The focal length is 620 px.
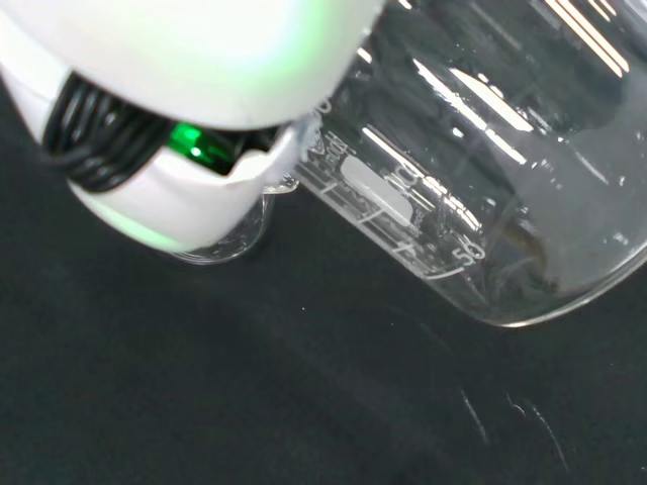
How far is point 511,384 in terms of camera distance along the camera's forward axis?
302 millimetres

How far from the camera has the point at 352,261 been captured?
30.6cm

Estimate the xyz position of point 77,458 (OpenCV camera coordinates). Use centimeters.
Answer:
(-10.5, 9.1, 26.2)

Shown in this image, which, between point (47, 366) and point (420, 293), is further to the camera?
point (420, 293)

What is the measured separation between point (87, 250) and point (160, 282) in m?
0.036

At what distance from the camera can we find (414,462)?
0.285 m

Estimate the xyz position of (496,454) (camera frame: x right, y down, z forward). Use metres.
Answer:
(0.080, 0.099, 0.292)

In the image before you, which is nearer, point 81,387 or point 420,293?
point 81,387

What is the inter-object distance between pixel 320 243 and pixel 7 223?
144 mm

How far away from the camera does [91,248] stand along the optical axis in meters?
0.287

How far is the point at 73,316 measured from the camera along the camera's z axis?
27.8cm

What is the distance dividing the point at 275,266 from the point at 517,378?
13.0cm

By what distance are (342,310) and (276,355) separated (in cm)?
3.8

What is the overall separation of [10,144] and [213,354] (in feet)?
0.452

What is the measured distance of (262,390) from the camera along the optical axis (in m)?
0.282

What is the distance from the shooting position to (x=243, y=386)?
281 mm

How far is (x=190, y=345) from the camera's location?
0.282 metres

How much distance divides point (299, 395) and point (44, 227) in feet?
0.460

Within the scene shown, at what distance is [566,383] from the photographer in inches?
12.08

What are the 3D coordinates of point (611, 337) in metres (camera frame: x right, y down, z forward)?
(0.145, 0.048, 0.317)
